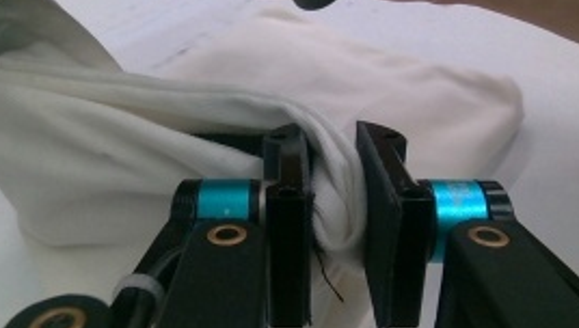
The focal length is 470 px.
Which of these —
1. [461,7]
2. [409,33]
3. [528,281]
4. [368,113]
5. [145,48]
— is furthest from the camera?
[461,7]

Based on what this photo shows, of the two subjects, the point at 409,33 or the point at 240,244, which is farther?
the point at 409,33

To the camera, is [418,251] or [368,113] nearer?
[418,251]

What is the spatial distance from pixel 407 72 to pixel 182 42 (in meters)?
0.141

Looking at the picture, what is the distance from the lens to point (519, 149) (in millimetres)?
260

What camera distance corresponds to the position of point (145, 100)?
0.393ft

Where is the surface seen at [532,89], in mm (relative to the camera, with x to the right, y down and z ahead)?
(158, -49, 303)

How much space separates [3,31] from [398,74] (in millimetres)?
210

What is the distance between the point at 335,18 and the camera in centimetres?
34.0

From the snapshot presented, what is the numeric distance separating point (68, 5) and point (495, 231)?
32.0 centimetres

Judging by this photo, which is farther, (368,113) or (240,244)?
(368,113)

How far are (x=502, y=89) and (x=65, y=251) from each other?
0.241 m

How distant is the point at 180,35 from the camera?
30.1 cm

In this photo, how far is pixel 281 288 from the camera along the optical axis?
0.084m

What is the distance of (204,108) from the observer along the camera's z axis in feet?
0.383

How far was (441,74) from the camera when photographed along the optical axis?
27.7 cm

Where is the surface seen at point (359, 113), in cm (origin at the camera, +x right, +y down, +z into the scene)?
(3.9, -2.8, 25.9)

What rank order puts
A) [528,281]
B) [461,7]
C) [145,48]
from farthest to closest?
1. [461,7]
2. [145,48]
3. [528,281]

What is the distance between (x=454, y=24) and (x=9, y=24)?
1.019ft

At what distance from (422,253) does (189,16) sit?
0.916ft

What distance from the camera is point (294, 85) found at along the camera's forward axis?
27.6 centimetres

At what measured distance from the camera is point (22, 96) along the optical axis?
4.76 inches

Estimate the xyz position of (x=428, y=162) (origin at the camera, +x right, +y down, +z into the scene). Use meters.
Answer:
(0.070, -0.001, 0.234)
